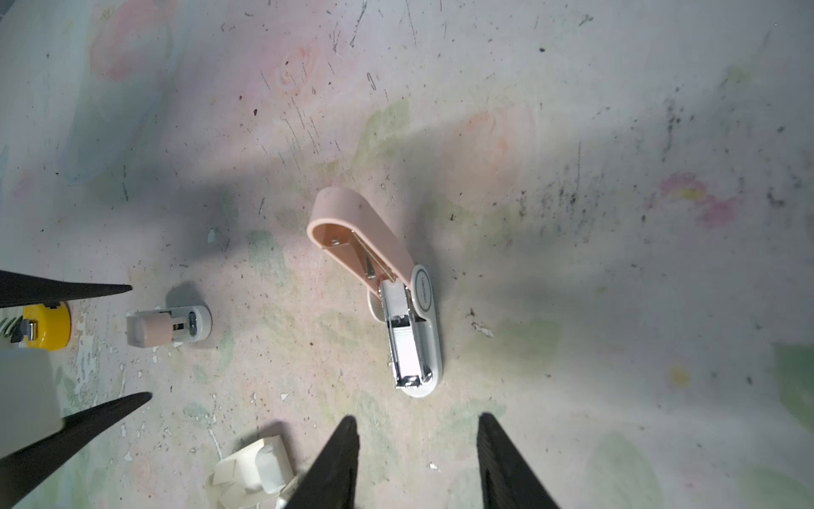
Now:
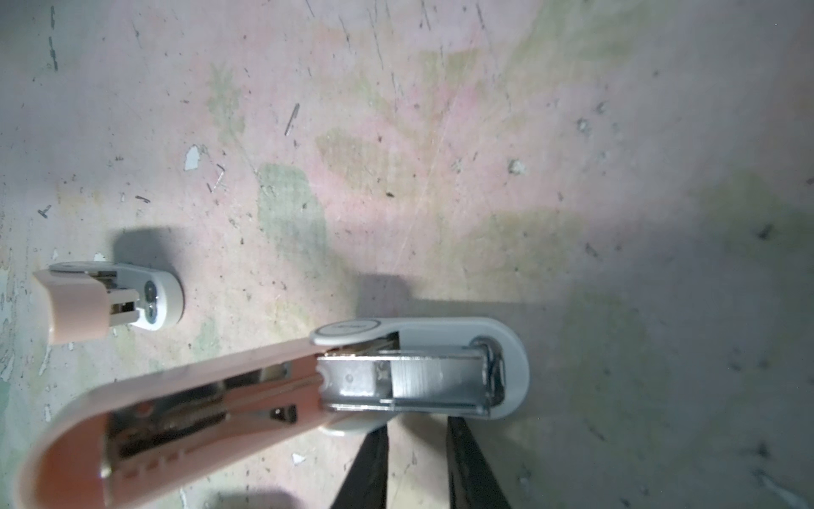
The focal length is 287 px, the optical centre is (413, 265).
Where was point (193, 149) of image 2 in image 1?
[211, 230]
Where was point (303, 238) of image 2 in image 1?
[273, 266]
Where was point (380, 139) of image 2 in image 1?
[303, 208]
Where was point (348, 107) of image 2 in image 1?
[287, 194]
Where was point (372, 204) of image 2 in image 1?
[304, 240]
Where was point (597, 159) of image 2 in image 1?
[390, 199]
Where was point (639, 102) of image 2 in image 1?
[400, 173]
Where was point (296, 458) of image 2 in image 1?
[283, 396]
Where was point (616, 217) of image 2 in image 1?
[401, 223]
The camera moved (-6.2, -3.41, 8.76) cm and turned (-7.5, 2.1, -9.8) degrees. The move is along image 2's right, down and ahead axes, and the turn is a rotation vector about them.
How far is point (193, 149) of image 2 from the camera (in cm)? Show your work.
In image 1: (211, 230)
Lens distortion: small
Without the rotation = (211, 230) rotated by (7.5, -2.1, 9.8) degrees = (201, 152)
Parallax in x = 201 - 193 = 8 px, too small to triangulate
Depth by eye ~ 13.6 cm
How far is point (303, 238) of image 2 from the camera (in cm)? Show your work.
In image 1: (273, 266)
Lens distortion: small
Without the rotation = (273, 266) rotated by (7.5, -2.1, 9.8) degrees = (263, 202)
Parallax in x = 263 - 303 = -40 px
Pixels from centre = 263 - 413 = -150 px
Depth = (focal length * move right - pixels from centre * move ahead) / parallax = (287 * (-6.2) - (-150) * 8.76) / (-40) = (-1779.4 - (-1314)) / (-40) = -465.4 / (-40) = 11.6 cm
